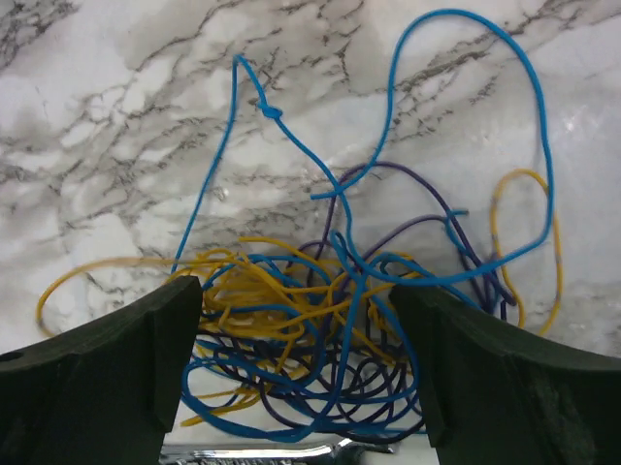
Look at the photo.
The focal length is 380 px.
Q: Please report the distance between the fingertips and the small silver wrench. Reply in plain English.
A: Roughly 8.0cm.
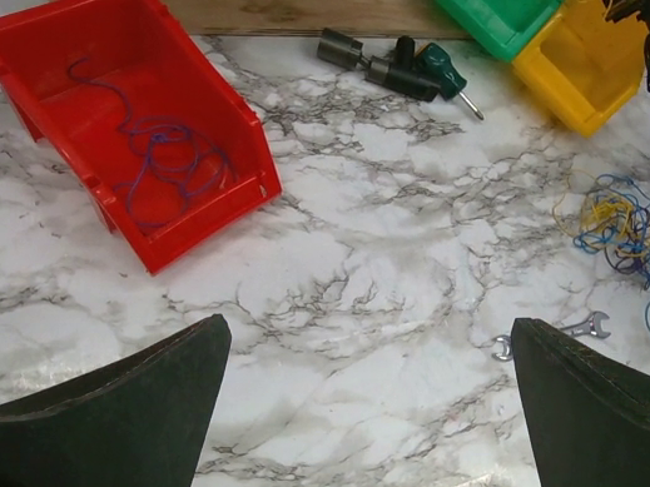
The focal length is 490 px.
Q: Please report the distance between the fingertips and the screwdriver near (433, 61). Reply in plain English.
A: Roughly 42.2cm.
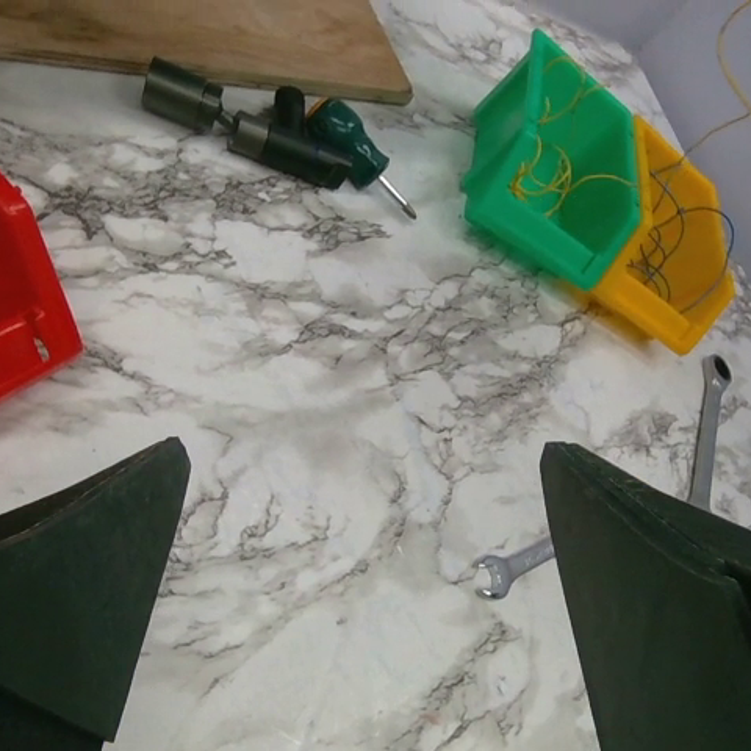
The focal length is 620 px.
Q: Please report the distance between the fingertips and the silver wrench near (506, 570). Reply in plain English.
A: Roughly 24.4cm.
